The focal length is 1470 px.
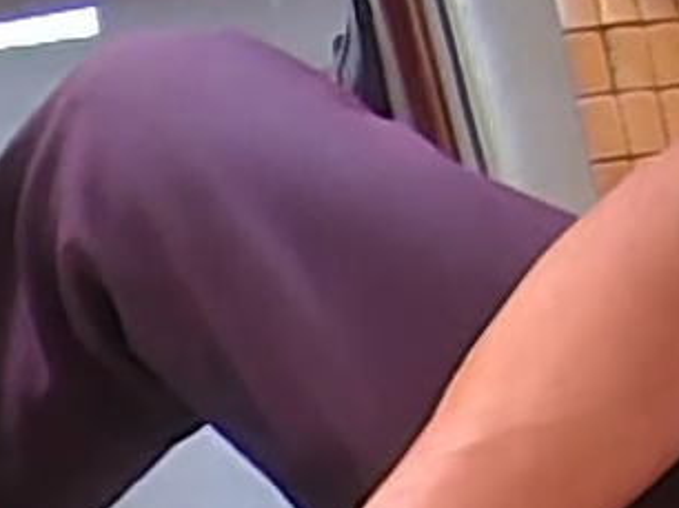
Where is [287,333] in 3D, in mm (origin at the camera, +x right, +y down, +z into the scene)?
(-20, 31, 569)

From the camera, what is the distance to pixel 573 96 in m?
0.762

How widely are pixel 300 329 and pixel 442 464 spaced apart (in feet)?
0.262

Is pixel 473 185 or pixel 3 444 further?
pixel 3 444

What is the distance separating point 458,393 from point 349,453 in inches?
2.39

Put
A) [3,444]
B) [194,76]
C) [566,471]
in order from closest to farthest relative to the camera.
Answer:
[566,471] → [194,76] → [3,444]

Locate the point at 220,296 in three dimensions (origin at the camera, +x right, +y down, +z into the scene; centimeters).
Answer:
(-4.5, 1.6, 56.5)

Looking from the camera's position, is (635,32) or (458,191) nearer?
(458,191)

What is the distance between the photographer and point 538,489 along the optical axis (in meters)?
0.518

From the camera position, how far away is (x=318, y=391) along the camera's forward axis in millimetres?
574

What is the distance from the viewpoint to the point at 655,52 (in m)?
0.776

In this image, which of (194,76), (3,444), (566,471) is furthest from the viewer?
(3,444)

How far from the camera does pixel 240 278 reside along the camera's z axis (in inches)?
22.23

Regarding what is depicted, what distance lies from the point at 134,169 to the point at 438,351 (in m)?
0.138

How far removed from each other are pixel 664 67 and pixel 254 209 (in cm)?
30.2

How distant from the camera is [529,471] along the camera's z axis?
0.518 metres

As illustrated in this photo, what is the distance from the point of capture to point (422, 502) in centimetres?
52.7

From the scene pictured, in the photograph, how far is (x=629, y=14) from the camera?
2.564 ft

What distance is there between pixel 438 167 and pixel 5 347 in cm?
23.1

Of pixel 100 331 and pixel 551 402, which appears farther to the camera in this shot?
pixel 100 331

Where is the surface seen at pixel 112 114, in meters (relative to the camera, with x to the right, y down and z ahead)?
(-0.090, -0.055, 0.588)

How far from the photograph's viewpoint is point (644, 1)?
0.786 meters

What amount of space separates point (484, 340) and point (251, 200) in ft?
0.342
